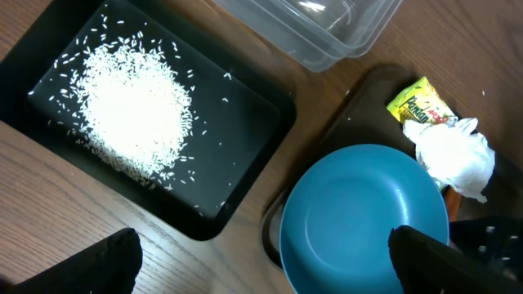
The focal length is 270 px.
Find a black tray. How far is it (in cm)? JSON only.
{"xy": [246, 123], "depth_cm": 32.5}
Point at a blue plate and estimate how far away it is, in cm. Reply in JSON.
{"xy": [365, 192], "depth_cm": 34.0}
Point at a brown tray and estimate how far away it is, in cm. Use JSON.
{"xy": [365, 125], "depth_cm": 34.6}
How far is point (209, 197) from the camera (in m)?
0.315
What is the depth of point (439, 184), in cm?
34.4
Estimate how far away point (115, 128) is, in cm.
30.2
